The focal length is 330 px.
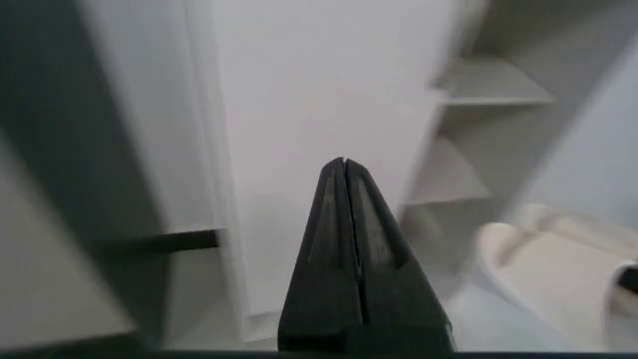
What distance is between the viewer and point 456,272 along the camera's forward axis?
678 mm
